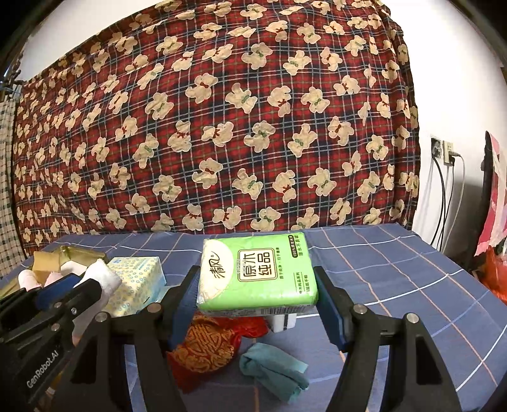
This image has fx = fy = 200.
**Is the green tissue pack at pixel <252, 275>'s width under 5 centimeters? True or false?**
False.

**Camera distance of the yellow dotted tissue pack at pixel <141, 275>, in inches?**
Approximately 8.4 inches.

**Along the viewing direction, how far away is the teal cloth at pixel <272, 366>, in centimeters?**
The camera is 13.0 centimeters from the teal cloth at pixel <272, 366>.

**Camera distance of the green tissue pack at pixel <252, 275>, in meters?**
Depth: 0.105 meters.

